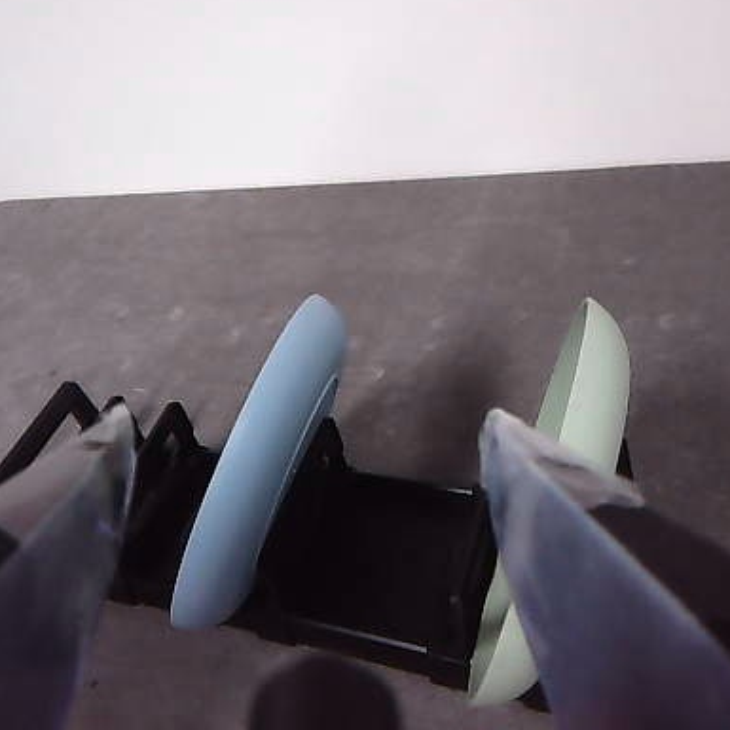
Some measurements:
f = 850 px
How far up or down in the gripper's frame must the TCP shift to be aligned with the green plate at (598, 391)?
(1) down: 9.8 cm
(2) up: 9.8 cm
1
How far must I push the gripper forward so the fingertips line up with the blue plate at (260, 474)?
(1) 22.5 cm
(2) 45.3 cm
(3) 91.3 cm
1
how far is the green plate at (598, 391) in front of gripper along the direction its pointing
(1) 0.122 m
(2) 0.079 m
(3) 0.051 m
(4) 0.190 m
4
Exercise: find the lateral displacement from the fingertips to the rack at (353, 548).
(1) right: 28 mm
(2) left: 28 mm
1
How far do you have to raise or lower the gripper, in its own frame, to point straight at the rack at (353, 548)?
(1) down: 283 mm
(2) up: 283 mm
1
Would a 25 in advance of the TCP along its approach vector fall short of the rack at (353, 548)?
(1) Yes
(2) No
2
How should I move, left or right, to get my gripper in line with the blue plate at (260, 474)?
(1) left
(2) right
1
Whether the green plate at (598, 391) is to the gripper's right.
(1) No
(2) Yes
2
